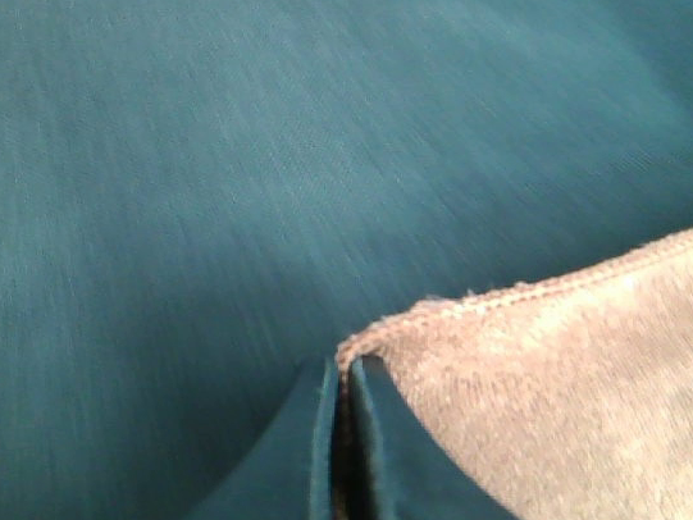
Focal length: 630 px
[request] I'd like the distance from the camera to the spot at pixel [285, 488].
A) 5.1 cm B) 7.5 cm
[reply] B) 7.5 cm
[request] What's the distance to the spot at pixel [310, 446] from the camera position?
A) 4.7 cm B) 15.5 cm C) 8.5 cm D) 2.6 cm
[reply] C) 8.5 cm
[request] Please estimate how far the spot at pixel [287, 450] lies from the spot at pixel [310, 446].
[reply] 0.3 cm
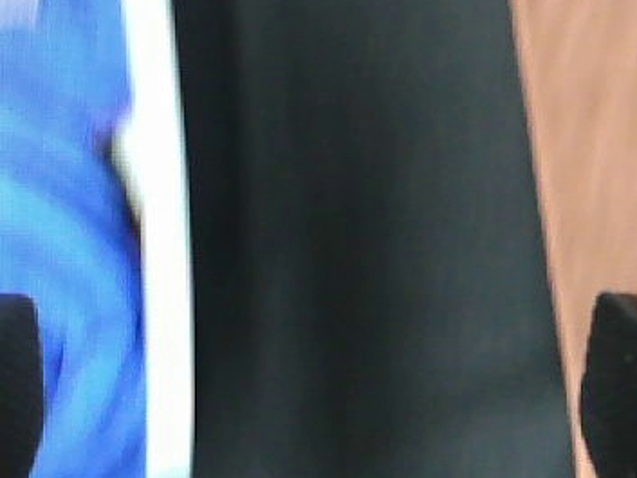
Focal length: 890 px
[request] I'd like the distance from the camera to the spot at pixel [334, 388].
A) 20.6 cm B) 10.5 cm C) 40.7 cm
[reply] C) 40.7 cm
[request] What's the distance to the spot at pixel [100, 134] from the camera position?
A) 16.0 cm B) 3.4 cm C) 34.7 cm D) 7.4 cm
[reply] C) 34.7 cm
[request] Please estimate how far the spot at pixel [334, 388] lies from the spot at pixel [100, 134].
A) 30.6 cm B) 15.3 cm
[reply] B) 15.3 cm
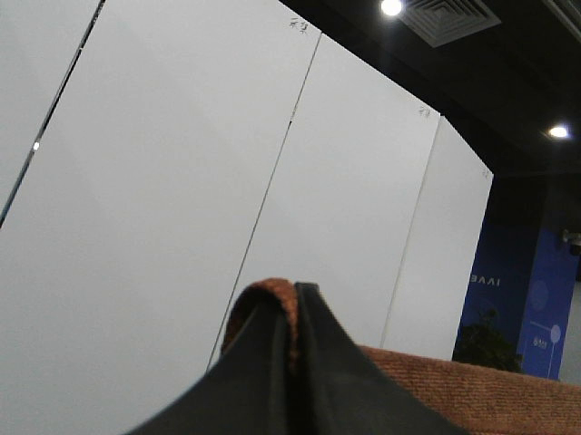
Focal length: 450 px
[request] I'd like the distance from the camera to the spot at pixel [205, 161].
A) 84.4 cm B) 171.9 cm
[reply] A) 84.4 cm
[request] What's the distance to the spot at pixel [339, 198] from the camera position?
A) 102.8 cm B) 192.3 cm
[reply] A) 102.8 cm
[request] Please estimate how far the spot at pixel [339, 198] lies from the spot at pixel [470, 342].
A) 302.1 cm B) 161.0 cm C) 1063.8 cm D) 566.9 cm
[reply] D) 566.9 cm
